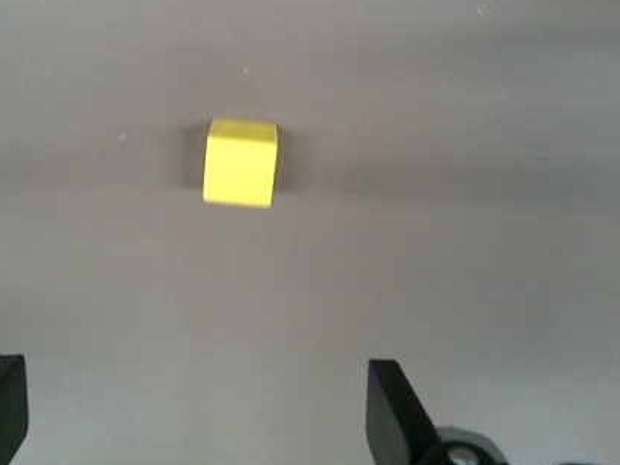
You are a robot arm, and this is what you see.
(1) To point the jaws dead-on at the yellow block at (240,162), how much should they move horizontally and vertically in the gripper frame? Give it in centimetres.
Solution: Shift 1.3 cm to the right and 3.0 cm up.
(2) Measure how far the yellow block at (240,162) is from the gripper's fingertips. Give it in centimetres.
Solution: 26.2 cm away.
